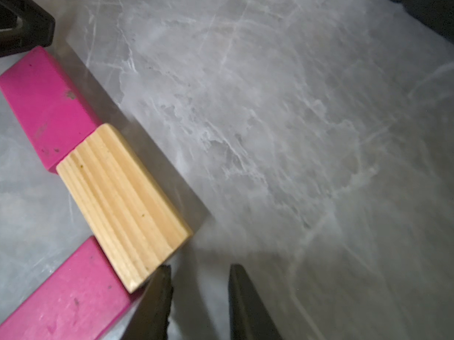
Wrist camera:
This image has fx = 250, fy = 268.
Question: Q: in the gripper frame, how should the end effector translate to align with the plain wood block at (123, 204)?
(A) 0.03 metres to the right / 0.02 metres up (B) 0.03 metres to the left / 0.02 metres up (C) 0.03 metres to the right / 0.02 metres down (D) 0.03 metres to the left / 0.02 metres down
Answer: (B)

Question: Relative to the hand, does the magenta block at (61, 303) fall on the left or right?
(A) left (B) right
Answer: (A)

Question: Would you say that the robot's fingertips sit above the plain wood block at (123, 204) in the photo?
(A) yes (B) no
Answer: (B)

